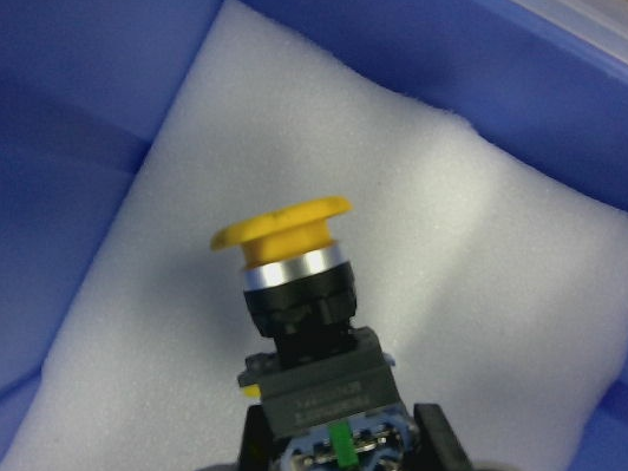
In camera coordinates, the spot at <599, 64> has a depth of 150mm.
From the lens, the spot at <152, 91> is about 163mm away.
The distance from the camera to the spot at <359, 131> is 188mm.
